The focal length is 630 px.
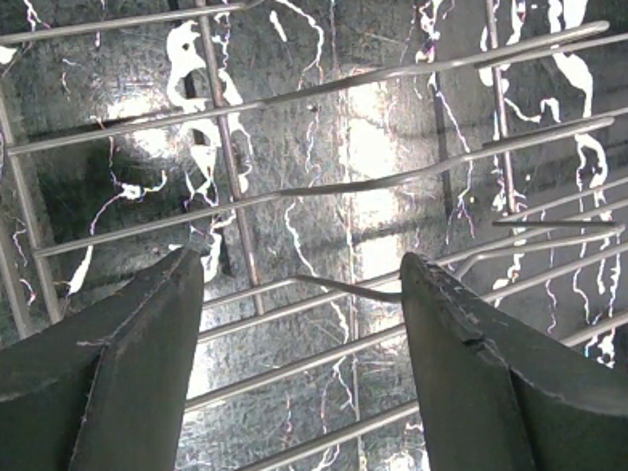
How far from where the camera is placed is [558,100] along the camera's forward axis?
0.278 meters

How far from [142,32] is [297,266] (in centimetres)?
10.1

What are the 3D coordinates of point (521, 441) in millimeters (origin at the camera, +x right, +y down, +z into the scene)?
(24, 24, 75)

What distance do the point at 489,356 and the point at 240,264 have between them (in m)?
0.151

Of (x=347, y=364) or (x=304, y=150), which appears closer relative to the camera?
(x=304, y=150)

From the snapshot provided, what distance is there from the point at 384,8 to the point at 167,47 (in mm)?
85

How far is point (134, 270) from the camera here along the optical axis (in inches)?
8.49

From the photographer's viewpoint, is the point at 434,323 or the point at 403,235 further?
the point at 403,235

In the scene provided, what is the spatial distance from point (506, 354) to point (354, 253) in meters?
0.160

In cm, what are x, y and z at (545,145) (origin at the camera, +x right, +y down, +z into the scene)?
(10.4, -4.1, 28.0)

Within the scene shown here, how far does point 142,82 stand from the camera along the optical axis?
204 mm

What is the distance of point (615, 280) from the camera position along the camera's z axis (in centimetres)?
31.5

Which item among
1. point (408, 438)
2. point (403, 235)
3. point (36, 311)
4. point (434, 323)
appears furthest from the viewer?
point (408, 438)

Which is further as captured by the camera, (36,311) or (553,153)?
(553,153)

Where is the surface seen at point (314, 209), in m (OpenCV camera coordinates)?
(0.000, -0.010, 0.239)

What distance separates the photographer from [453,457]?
10.7 cm

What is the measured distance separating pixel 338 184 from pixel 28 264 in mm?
112

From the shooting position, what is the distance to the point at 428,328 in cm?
12.7

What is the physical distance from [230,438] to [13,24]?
0.537 ft

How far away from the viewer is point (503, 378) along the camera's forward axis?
0.271 feet

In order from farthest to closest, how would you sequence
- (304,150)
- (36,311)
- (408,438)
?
1. (408,438)
2. (304,150)
3. (36,311)

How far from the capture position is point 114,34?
0.649 feet

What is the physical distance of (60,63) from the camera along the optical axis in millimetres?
193
